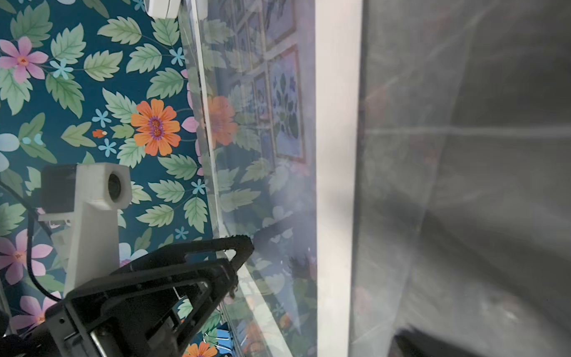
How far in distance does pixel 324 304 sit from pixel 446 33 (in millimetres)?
113

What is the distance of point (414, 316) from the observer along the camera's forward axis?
83mm

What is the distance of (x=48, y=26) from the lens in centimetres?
49.2

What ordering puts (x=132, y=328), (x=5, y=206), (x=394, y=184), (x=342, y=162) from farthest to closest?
(x=5, y=206) → (x=132, y=328) → (x=342, y=162) → (x=394, y=184)

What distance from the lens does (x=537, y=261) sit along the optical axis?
0.173 ft

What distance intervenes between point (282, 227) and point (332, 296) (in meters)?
0.06

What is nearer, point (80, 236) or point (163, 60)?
point (80, 236)

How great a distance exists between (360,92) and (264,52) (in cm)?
8.5

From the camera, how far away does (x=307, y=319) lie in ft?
0.51

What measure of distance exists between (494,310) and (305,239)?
0.09 metres

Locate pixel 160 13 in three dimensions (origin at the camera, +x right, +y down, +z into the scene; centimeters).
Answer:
(-17.9, -22.2, 40.7)

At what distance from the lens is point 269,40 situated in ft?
0.49

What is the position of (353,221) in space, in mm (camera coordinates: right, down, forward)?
(25, 15, 103)

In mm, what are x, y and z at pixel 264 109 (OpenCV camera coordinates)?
(-12, -39, 170)

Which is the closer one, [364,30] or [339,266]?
[364,30]

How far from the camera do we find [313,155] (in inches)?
4.86

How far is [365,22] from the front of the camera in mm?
84

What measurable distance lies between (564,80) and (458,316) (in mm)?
53

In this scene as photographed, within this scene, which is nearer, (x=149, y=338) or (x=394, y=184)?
(x=394, y=184)

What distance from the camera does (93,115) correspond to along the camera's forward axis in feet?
1.74

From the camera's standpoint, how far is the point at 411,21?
0.07 meters

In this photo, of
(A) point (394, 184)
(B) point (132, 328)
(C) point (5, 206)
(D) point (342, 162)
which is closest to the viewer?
(A) point (394, 184)

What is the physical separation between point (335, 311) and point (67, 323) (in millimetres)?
164
